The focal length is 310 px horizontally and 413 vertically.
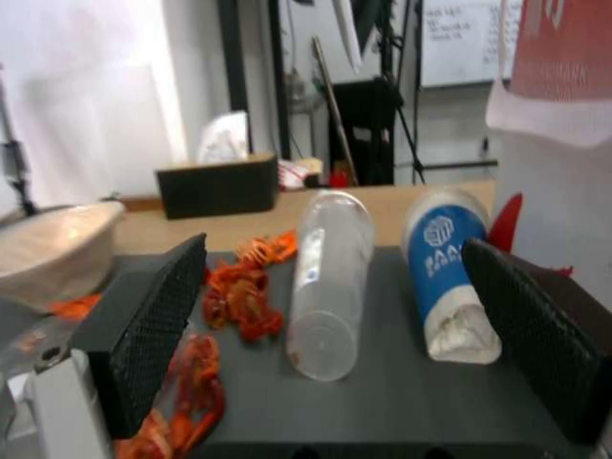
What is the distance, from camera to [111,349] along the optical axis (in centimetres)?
6.8

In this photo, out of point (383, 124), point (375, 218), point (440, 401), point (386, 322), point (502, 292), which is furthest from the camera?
point (383, 124)

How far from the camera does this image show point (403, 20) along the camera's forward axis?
211.0cm

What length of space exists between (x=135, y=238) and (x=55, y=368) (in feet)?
1.858

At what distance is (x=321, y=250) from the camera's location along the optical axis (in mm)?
286

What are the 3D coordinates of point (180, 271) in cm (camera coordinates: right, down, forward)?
(-4.1, 1.0, 10.0)

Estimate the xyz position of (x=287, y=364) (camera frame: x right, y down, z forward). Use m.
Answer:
(-0.018, 0.092, 0.279)

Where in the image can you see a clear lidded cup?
[332,284]

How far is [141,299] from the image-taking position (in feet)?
0.267

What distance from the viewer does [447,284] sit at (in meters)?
0.253

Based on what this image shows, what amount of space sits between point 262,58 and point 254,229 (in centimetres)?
87.2

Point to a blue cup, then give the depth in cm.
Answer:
[447, 280], 25.5 cm

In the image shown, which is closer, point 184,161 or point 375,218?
point 375,218

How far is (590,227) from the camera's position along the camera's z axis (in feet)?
0.565

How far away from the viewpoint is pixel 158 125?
0.650 meters

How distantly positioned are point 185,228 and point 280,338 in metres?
0.354

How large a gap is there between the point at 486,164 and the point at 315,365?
101.14 inches

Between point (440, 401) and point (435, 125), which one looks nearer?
point (440, 401)

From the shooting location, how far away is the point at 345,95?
2450 mm
